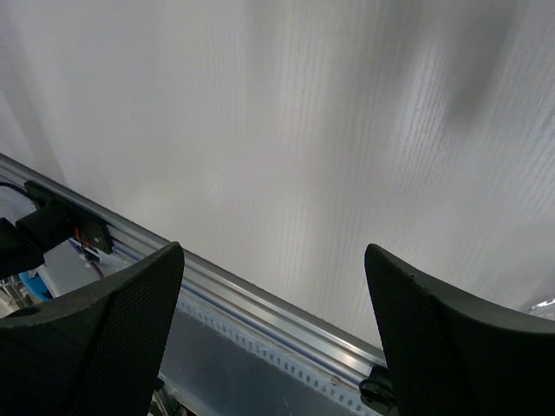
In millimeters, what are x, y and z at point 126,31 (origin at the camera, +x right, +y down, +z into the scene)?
(-123, -142, 271)

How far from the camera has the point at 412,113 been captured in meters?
0.19

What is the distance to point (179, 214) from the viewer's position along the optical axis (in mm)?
375

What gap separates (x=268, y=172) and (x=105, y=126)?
0.674 ft

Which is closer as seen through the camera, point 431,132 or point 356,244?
point 431,132

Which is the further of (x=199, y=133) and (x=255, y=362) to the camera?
(x=255, y=362)

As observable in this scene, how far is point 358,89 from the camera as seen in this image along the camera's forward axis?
200 millimetres

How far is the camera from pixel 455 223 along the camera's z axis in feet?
0.70

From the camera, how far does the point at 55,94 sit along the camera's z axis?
1.243 feet

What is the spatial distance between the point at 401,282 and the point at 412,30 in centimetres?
13.3

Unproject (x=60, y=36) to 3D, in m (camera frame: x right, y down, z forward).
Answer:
(-0.207, -0.162, 0.319)

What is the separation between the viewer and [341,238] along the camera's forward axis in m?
0.27

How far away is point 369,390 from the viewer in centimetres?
35.9

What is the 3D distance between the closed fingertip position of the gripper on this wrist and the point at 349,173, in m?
0.11

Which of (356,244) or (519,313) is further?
(356,244)

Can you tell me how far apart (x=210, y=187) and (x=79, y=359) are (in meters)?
0.26

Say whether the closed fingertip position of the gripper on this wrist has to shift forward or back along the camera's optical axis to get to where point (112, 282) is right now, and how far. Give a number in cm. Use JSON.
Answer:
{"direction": "back", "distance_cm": 5.3}

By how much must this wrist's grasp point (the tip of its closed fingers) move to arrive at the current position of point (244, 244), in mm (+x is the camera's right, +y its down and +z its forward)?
(-32, 19, 193)

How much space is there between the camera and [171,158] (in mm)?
329

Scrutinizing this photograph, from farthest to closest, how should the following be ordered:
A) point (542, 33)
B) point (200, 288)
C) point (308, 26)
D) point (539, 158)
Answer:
point (200, 288) > point (308, 26) > point (539, 158) > point (542, 33)

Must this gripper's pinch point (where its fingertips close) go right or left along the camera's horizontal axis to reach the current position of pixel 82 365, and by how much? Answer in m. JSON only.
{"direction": "left", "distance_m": 0.039}

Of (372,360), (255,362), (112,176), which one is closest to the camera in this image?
(372,360)

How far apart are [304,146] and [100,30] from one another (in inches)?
8.12

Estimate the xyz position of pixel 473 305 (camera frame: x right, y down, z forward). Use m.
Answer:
(0.047, 0.023, 0.081)

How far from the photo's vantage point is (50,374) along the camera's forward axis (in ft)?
0.21

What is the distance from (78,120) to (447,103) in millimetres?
379

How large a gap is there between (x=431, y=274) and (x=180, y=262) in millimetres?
182
